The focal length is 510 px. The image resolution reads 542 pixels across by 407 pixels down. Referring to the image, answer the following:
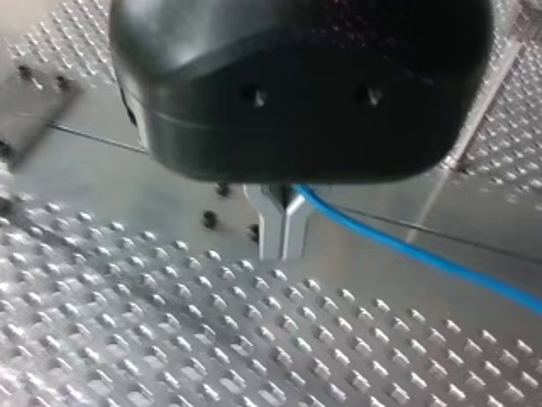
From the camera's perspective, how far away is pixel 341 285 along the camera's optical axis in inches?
11.89

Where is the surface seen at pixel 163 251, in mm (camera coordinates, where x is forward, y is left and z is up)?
(297, 63, -28)

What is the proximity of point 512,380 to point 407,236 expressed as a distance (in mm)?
102

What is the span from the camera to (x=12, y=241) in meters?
0.29

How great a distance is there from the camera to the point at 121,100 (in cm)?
38.7

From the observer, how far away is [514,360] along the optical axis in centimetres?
28.7

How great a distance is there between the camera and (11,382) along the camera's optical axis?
0.23 m

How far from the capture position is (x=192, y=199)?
33.0 centimetres

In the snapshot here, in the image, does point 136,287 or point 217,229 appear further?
point 217,229

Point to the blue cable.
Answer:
(453,272)

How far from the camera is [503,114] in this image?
0.46 metres

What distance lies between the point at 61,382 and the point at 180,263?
0.09m

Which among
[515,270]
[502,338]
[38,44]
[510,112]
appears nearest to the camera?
[502,338]

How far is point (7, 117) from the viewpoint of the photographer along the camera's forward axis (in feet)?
1.14

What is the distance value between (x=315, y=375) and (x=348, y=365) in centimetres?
1.9

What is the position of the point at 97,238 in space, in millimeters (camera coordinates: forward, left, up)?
(295, 101, -20)

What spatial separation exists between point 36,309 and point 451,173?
297 millimetres

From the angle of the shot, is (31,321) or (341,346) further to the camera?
(341,346)
